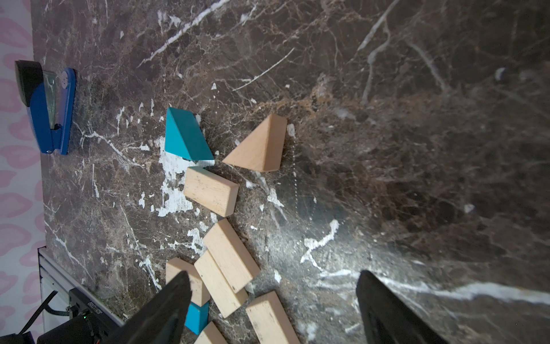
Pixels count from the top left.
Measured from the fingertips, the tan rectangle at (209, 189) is 0.117 m away.
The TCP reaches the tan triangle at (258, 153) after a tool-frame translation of 0.012 m left, 0.036 m up and 0.070 m forward.
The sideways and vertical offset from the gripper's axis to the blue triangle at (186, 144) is 0.082 m left and 0.030 m up.
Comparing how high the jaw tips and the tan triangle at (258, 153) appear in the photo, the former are lower.
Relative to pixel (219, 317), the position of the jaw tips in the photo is higher.
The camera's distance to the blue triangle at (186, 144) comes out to 0.180 m.
